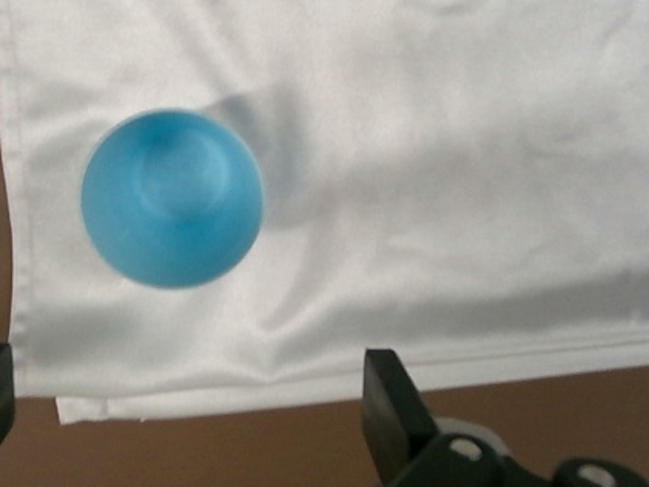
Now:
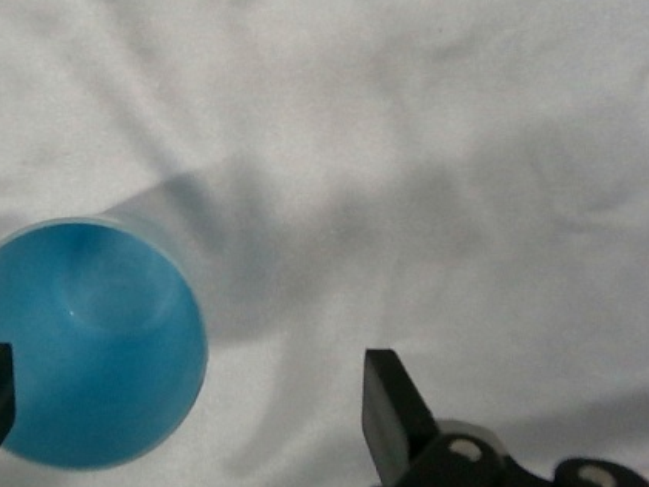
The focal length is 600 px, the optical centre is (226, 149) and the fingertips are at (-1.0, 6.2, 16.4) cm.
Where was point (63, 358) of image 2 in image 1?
[143, 228]
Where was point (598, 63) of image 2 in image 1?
[572, 24]
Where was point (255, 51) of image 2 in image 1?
[298, 0]
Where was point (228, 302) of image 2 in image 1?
[267, 198]
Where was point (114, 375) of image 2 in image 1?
[182, 241]
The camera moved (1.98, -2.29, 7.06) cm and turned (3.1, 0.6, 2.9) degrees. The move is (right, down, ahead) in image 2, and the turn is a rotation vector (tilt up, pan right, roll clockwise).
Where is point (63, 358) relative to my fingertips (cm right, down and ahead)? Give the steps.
Same point in image 1: (143, 228)
Lens distortion: small
Corrected for the turn = (143, 228) rotated by (-3.1, -0.6, -2.9) degrees = (141, 266)
Parallax in y = 266 − 358 = -92 px
Pixels from centre = 266 − 149 = 117 px
Depth = (focal length × move down − pixels from centre × move ahead) ÷ parallax = (600 × (-2.29) − 117 × 7.06) ÷ (-92) = (-1374 − 826.02) ÷ (-92) = -2200.02 ÷ (-92) = 23.9 cm
Right of the camera = (x − centre x) × depth ÷ focal length = (63 − 226) × 23.9 ÷ 600 = -6.5 cm
Down from the camera = (y − centre y) × depth ÷ focal length = (358 − 149) × 23.9 ÷ 600 = 8.3 cm
From the fingertips = (right, down, depth) − fingertips = (-6.5, 8.3, 23.9) − (-1.0, 6.2, 16.4) = (-5.5, 2.1, 7.5) cm
Would closing now pinch that exact spot? no
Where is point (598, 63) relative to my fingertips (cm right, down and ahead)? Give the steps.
Same point in image 1: (572, 24)
Lens distortion: small
Corrected for the turn = (572, 24) rotated by (-3.1, -0.6, -2.9) degrees = (554, 41)
Parallax in x = 554 − 598 = -44 px
Pixels from centre = 554 − 226 = 328 px
Depth = (focal length × move right − pixels from centre × move ahead) ÷ parallax = (600 × 1.98 − 328 × 7.06) ÷ (-44) = (1188 − 2315.68) ÷ (-44) = -1127.68 ÷ (-44) = 25.6 cm
Right of the camera ≈ 16.0 cm
Down from the camera ≈ -3.7 cm
From the fingertips = (right, down, depth) − fingertips = (16.0, -3.7, 25.6) − (-1.0, 6.2, 16.4) = (17.0, -9.9, 9.2) cm
Would closing now pinch that exact spot? no
